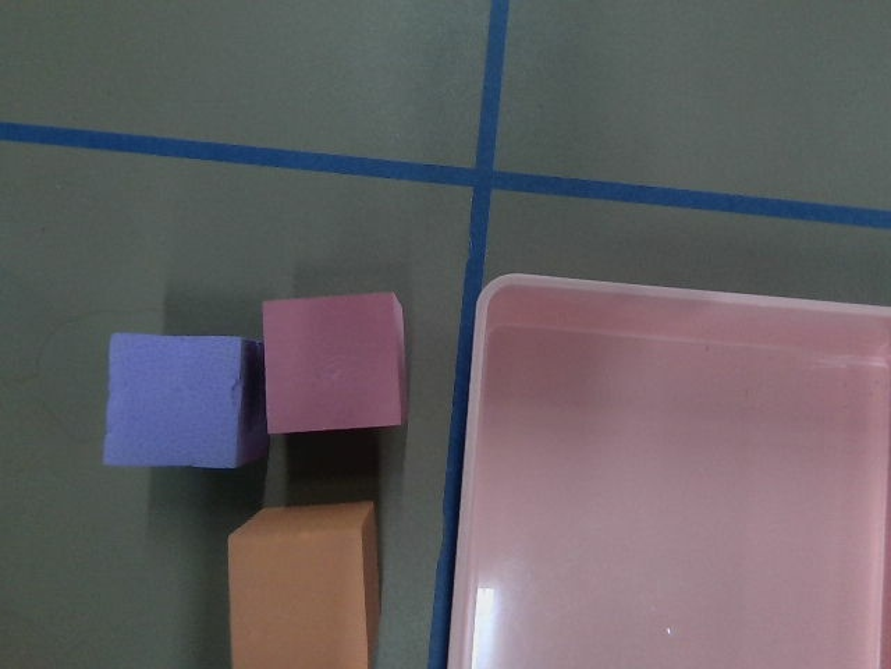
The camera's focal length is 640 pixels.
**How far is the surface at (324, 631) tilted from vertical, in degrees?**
88

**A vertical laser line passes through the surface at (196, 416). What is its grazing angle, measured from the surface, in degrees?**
87

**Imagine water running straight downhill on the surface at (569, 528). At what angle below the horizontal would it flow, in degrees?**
2

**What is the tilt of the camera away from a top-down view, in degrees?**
5

